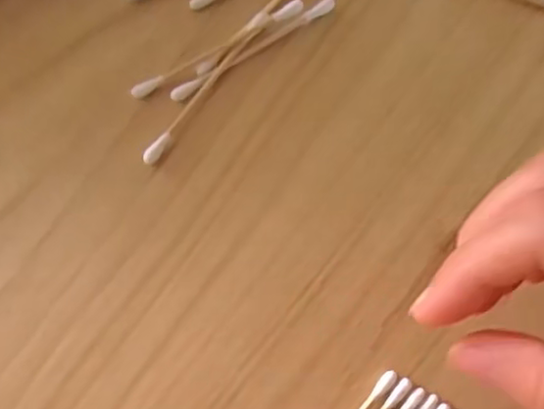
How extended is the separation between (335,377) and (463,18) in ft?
0.472

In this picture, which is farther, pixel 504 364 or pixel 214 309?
pixel 214 309

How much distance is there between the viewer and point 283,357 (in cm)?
23.9

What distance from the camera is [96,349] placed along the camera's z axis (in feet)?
0.782

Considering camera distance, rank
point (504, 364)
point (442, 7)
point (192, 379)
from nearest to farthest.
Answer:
point (504, 364)
point (192, 379)
point (442, 7)

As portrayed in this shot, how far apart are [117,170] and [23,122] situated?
4.1cm

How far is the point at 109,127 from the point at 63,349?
8.3 centimetres

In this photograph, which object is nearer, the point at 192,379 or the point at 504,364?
the point at 504,364

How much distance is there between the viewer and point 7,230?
0.247 metres

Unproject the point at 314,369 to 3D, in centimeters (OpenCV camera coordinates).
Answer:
(1.5, 5.8, 23.8)

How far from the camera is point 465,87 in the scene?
25.6 centimetres

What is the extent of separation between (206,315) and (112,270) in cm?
3.9

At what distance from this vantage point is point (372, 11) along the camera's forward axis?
0.262 metres

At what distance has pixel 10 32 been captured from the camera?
261 millimetres

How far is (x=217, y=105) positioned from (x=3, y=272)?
10.0 centimetres

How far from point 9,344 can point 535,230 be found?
18.1 centimetres

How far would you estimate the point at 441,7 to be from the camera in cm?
26.1

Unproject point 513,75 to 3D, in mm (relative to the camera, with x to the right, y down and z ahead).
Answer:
(92, -49, 258)

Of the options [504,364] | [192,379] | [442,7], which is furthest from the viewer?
[442,7]

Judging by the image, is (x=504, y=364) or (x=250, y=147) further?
(x=250, y=147)

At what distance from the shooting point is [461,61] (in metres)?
0.258

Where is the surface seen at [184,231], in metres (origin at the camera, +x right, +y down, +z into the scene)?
(-0.032, 0.010, 0.247)

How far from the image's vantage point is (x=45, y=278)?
0.244 metres
